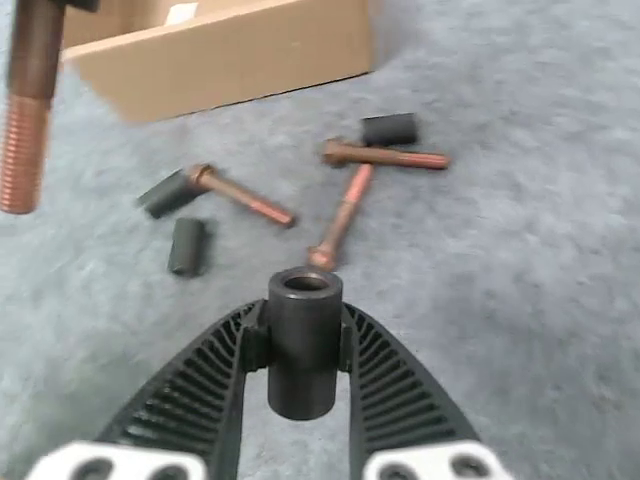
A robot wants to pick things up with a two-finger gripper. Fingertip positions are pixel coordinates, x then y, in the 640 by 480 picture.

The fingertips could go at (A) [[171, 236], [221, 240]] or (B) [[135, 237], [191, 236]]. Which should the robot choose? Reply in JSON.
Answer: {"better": "A", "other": "finger_hits_object"}

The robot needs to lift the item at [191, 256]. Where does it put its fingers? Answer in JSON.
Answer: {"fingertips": [[163, 252], [223, 250]]}

